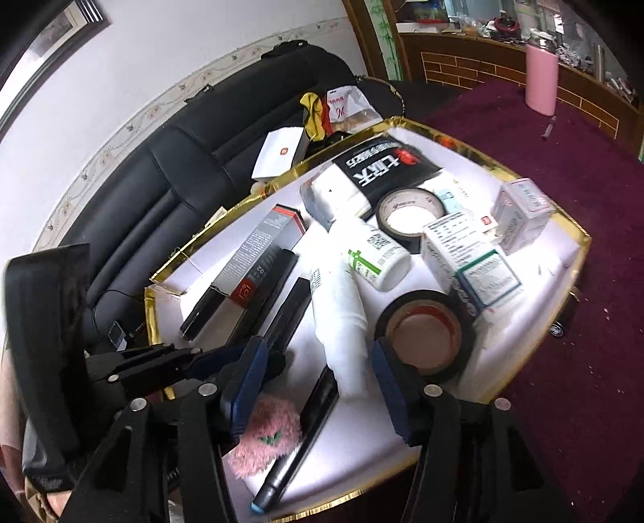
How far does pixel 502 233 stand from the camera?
0.439 ft

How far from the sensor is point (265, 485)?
0.111 metres

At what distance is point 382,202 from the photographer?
0.182 metres

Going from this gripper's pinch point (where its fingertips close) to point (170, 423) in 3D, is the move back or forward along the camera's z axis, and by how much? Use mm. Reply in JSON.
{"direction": "back", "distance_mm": 69}

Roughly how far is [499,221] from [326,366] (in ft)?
0.493

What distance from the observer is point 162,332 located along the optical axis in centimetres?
19.7

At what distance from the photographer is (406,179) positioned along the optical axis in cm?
19.2

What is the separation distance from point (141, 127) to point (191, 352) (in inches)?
44.30

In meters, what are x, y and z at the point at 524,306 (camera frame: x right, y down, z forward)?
(0.141, 0.020, 0.124)

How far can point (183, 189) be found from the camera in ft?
2.542

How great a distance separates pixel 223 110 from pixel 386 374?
106.8 cm

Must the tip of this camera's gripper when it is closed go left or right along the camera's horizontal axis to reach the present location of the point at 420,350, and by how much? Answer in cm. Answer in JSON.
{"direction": "right", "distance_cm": 5.9}

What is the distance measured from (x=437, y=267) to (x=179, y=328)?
224mm

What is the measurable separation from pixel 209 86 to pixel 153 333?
1.140 m

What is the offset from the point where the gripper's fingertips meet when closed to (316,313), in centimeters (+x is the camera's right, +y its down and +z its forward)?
(-0.2, -1.5, 1.8)

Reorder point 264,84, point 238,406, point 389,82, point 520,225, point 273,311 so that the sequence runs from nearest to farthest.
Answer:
point 238,406, point 520,225, point 273,311, point 264,84, point 389,82

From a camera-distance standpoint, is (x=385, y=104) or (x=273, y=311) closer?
(x=273, y=311)

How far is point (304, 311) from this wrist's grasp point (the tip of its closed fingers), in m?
0.050

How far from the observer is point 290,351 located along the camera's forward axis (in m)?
0.165

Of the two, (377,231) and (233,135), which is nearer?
(377,231)

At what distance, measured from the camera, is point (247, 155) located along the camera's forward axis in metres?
0.868

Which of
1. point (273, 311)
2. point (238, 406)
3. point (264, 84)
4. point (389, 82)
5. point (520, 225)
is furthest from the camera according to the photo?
point (389, 82)

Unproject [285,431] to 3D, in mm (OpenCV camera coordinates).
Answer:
(-19, 88, 120)

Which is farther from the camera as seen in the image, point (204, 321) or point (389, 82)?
point (389, 82)

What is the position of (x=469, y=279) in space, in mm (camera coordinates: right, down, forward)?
(82, 1, 116)

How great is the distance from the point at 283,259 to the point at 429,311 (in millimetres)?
122

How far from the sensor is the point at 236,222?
0.224m
